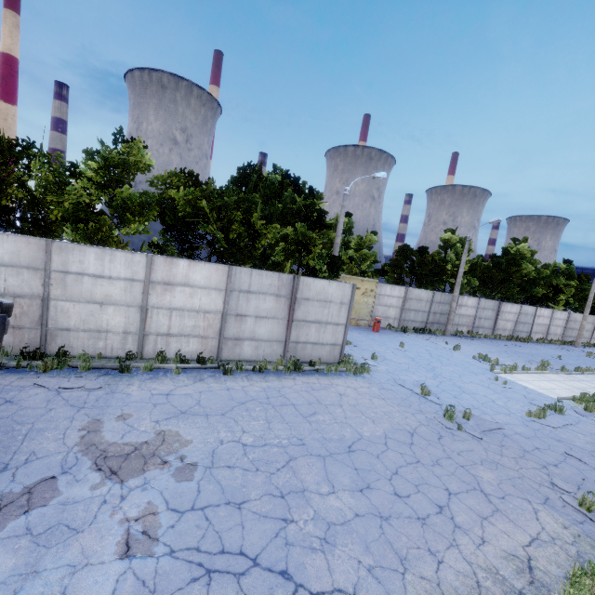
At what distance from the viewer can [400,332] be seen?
24.6 meters

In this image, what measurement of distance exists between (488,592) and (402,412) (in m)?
5.51

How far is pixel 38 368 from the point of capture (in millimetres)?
8492

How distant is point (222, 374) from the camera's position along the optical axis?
407 inches

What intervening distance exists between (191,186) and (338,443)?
1245 cm

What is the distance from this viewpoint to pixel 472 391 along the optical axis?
12922 millimetres

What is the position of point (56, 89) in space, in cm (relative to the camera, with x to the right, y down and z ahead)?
(-5935, -5112, 7319)

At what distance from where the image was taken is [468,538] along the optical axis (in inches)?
206

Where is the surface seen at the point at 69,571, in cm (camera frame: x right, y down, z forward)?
(-287, 345, 374)

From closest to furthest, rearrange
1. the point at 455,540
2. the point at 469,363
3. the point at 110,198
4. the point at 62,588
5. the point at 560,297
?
the point at 62,588 < the point at 455,540 < the point at 110,198 < the point at 469,363 < the point at 560,297

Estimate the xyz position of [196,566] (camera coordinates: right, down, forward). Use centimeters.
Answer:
(-137, 366, 404)

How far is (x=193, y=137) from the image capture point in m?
78.0

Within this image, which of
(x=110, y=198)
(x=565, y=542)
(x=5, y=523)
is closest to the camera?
(x=5, y=523)

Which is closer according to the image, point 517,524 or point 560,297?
point 517,524

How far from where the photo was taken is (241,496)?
532 centimetres

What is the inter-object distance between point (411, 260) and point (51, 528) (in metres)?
28.9

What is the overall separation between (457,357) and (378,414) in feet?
40.3

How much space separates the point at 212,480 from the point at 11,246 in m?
9.02

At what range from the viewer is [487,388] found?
1377cm

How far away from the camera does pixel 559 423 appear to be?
35.8ft

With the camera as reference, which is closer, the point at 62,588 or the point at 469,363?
the point at 62,588

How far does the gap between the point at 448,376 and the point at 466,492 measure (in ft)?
29.2

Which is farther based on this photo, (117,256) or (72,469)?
(117,256)
